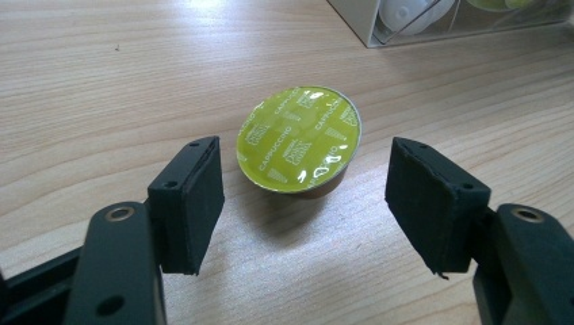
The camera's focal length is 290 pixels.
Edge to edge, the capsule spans 52 millimeters.
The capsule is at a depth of 119 millimeters.
